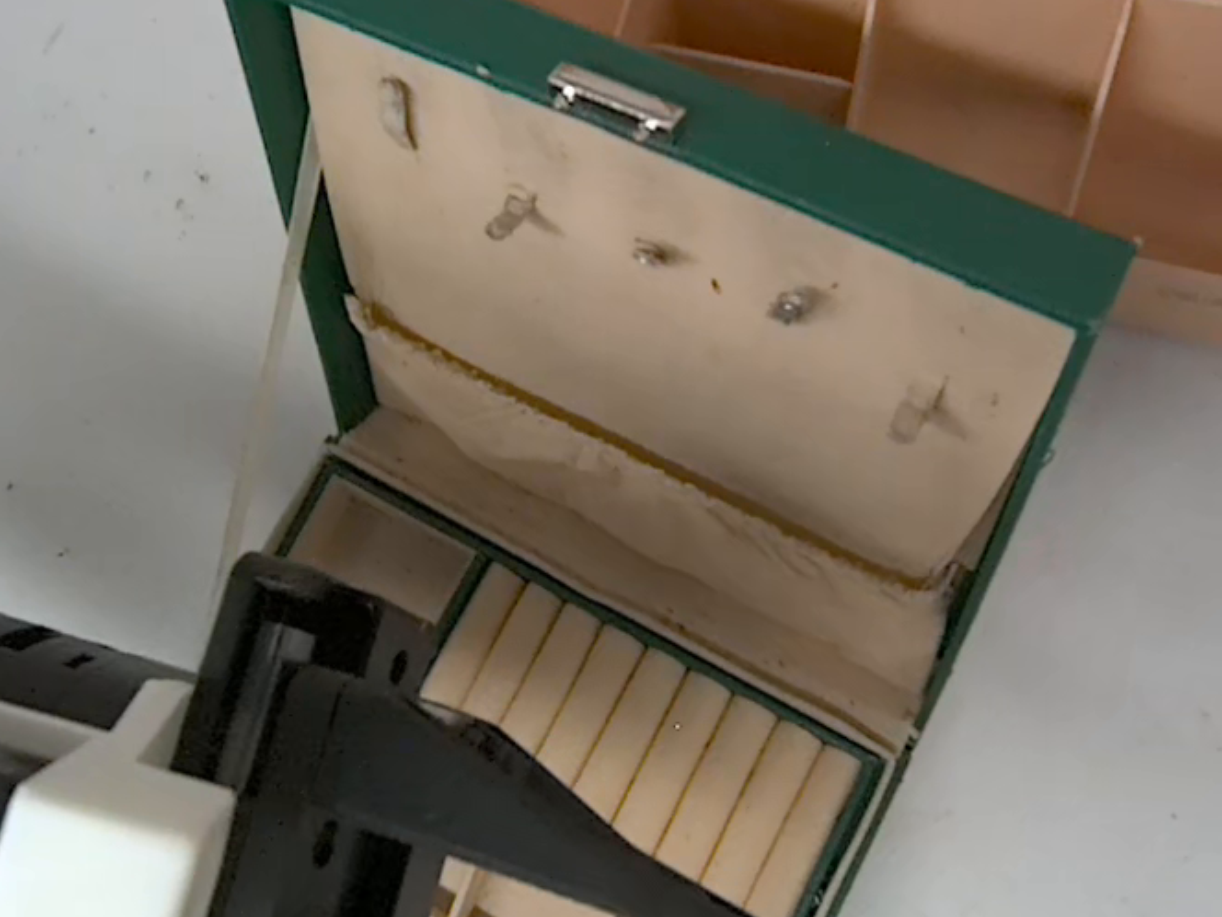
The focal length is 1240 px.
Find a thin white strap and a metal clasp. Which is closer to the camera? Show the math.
Thin white strap: pixel (304, 201), depth ~ 37.0 cm
Metal clasp: pixel (587, 94), depth ~ 27.8 cm
Depths: 27.8 < 37.0
Closer to the camera: metal clasp
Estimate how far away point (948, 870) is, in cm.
43.4
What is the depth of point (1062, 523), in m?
0.454
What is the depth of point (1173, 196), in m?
0.462
